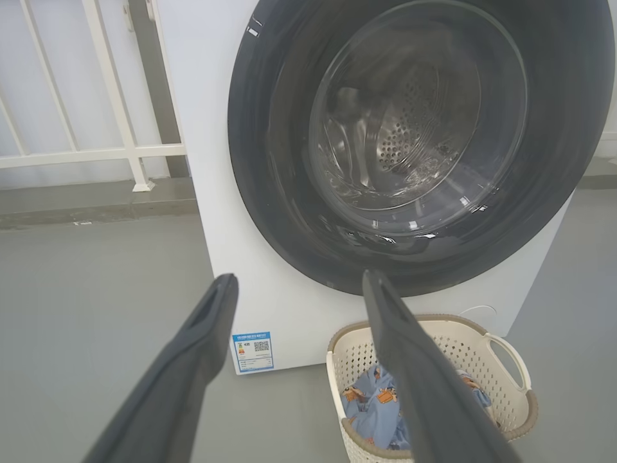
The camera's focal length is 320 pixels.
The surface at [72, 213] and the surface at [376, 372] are 117.1 cm apart.
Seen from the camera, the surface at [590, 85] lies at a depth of 35.7 cm.
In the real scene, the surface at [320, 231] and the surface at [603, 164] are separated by 168.9 cm, point to point.
